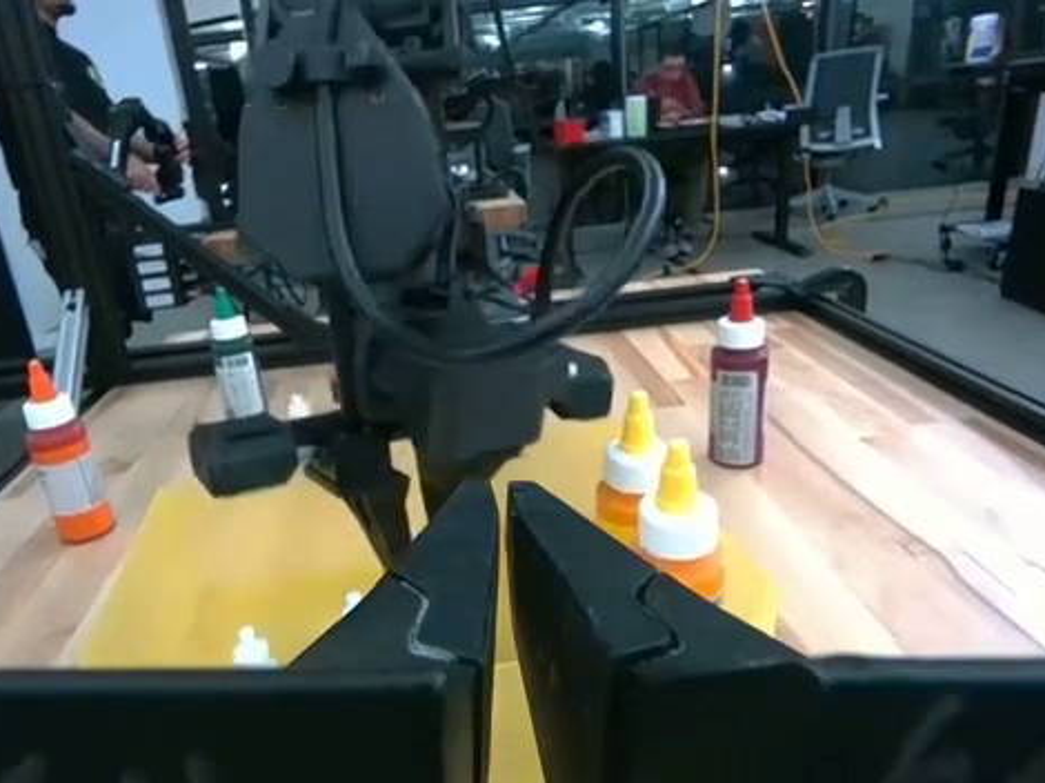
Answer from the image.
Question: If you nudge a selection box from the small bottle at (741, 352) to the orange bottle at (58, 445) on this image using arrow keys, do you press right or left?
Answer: Left

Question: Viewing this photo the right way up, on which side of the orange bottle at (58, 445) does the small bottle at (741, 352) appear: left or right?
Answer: Right

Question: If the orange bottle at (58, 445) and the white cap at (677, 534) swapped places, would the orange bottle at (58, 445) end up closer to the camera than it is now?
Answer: Yes

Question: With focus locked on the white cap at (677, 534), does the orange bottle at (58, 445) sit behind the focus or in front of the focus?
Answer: Behind the focus

